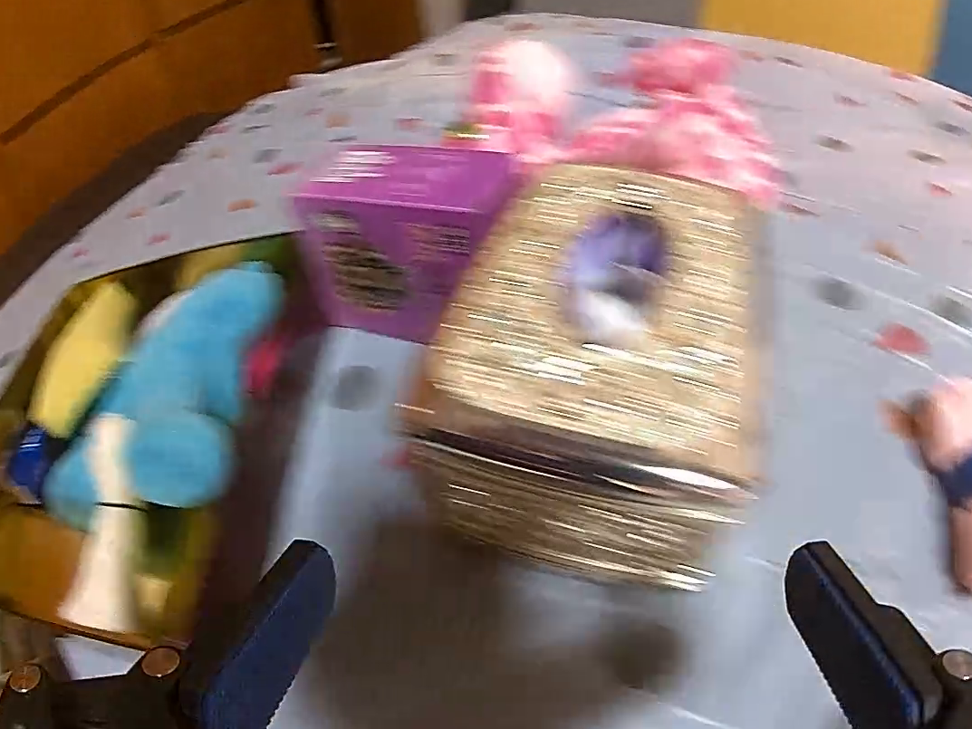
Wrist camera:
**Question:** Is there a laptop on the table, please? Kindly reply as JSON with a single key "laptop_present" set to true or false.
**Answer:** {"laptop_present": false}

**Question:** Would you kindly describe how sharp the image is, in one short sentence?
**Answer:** The image is noticeably blurred, as if the camera was moving.

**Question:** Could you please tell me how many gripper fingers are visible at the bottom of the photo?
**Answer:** Two gripper fingers.

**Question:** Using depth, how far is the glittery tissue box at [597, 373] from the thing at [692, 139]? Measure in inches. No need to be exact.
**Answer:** 6

